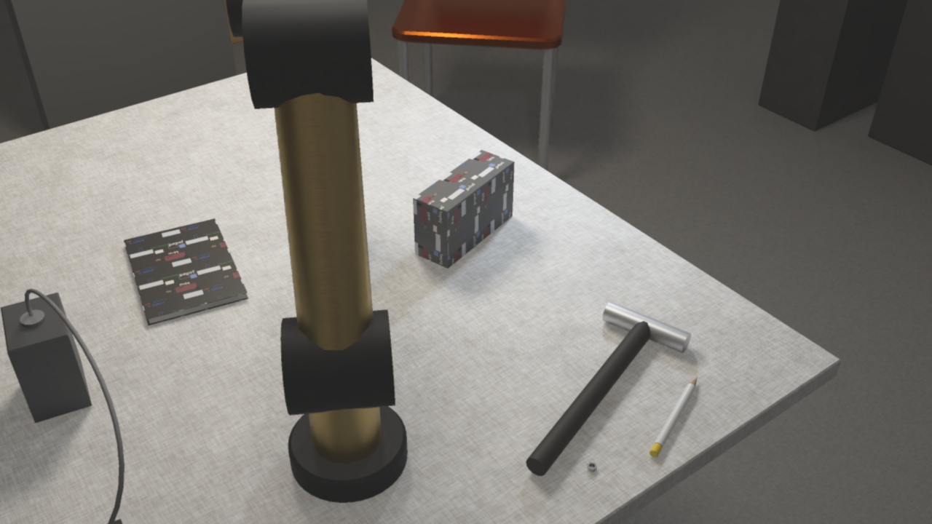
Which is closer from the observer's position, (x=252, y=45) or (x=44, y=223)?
(x=252, y=45)

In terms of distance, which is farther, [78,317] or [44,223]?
[44,223]

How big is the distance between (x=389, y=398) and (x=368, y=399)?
0.068ft

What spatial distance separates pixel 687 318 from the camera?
1220 millimetres

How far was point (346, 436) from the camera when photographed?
3.133 ft

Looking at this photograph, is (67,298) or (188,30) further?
(188,30)

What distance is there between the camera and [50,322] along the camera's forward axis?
1.043 meters

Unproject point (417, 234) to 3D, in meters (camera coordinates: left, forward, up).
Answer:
(0.068, 1.306, 0.038)

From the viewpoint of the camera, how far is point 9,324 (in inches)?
40.93

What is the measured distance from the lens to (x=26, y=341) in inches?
40.02

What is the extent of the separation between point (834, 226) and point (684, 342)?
153.6 cm

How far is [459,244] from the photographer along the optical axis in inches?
51.35

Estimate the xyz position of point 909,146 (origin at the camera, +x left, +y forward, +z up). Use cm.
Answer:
(-131.7, 277.8, 34.3)

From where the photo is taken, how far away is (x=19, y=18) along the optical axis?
8.346 ft

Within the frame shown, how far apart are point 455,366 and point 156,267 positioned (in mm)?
452

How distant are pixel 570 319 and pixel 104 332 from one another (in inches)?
23.57

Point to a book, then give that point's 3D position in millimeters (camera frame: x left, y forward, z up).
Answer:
[183, 271], at (386, 1280, -13)

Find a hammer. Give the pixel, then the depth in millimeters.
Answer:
(605, 378), 1095 millimeters

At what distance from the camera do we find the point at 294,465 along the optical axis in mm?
982
